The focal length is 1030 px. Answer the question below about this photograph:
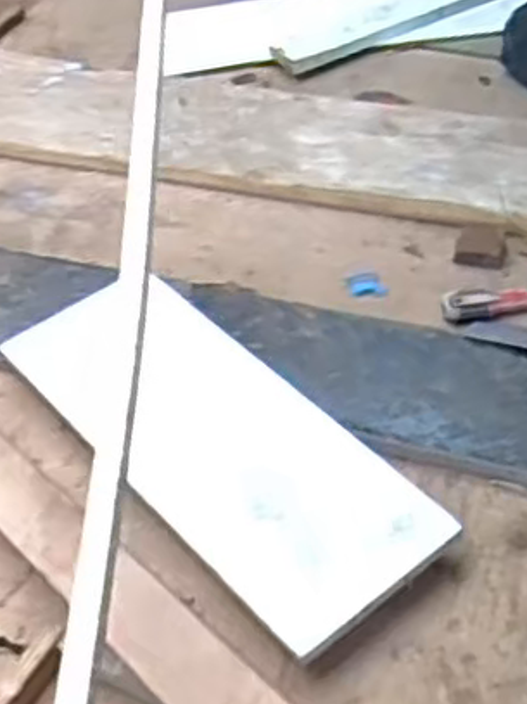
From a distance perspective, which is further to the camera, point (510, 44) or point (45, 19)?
point (45, 19)

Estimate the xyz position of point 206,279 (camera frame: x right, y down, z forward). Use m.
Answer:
(-0.065, -0.084, 1.208)

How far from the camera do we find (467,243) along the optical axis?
1.21m

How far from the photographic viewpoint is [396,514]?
0.88 meters

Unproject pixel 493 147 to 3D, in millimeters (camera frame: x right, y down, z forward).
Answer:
(285, -253, 1258)

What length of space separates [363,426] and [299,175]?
1.385 ft

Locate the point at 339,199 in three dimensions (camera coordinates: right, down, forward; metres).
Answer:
(0.096, -0.190, 1.289)

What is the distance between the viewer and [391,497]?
35.04 inches

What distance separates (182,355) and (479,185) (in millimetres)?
435

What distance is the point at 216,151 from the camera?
1.35 metres

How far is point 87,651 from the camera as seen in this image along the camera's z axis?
0.63 m

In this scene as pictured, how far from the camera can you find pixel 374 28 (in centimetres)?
156.8

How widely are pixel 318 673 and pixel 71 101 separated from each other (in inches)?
37.45

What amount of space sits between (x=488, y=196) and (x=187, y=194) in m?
0.39

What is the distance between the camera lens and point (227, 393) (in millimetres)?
1012

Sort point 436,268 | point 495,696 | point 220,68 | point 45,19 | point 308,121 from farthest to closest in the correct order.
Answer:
point 45,19 > point 220,68 > point 308,121 > point 436,268 > point 495,696

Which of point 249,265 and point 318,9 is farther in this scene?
point 318,9

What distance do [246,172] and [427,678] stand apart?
72.5 centimetres

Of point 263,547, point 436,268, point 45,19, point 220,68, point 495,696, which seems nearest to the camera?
point 495,696

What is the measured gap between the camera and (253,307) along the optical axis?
3.769 ft

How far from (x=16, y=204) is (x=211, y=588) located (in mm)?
703

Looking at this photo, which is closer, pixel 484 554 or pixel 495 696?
pixel 495 696

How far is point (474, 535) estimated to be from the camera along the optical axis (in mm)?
915
